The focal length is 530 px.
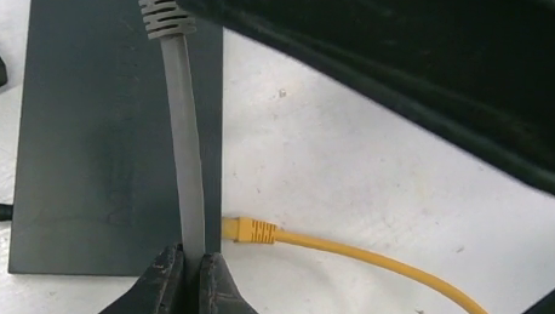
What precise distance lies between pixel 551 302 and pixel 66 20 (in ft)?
1.124

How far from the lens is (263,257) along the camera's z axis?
0.954 feet

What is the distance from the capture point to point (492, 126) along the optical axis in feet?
0.284

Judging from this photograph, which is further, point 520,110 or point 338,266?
point 338,266

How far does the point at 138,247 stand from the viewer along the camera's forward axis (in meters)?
0.242

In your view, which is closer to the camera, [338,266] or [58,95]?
[58,95]

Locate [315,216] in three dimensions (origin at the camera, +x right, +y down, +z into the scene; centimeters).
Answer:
(2.1, 3.5, 30.9)

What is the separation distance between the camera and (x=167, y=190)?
0.254 metres

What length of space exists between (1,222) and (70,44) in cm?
9.4

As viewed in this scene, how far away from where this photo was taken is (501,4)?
3.32 inches

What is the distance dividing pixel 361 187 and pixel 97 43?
0.567ft

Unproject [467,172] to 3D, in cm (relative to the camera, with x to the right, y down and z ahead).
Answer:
(12.2, 1.1, 35.9)

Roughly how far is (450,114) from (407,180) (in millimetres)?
258

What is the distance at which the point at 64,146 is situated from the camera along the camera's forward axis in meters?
0.240

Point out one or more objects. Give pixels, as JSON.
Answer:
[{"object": "yellow cable", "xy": [382, 262]}, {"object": "grey cable", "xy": [183, 147]}]

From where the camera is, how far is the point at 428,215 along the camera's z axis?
339mm

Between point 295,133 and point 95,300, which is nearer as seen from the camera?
point 95,300

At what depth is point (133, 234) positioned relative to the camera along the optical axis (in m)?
0.243
